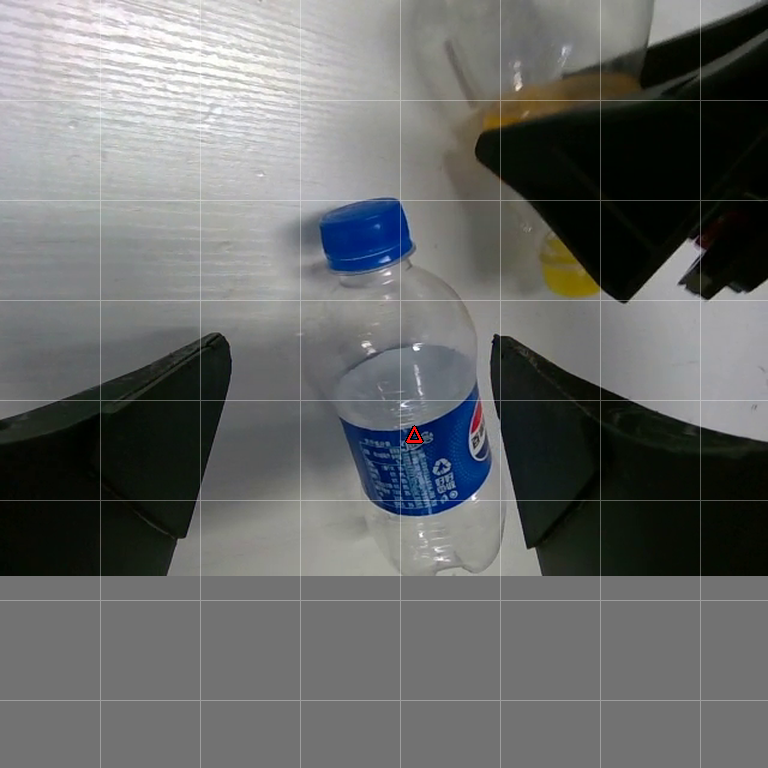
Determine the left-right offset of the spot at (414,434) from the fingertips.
19 mm to the right
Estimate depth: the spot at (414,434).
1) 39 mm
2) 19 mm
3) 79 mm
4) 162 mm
4
